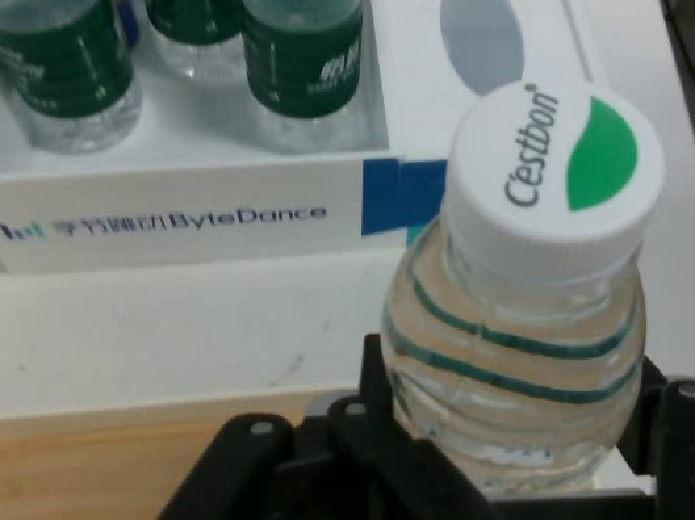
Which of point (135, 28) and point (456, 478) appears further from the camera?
point (135, 28)

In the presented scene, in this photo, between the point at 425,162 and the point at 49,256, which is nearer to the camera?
the point at 425,162

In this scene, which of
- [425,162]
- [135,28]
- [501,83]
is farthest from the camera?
[135,28]

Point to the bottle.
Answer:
[523,305]

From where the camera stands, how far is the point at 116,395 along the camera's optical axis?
1.227ft

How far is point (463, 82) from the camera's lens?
380 mm

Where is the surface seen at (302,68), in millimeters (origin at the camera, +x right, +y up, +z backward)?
(-21, 91, -382)

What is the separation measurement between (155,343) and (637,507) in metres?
0.305

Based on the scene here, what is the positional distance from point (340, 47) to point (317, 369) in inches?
6.06

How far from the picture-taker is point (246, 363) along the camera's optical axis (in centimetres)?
38.3

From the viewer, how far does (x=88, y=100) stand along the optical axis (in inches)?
15.93

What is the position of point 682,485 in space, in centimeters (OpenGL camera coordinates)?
(4.7, -3.2, -11.0)

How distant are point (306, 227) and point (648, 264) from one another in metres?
0.183

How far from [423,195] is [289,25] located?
98mm

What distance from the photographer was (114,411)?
0.353 m

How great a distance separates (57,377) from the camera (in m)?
0.379

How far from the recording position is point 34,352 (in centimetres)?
38.5

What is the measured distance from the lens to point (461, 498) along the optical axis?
10.7cm
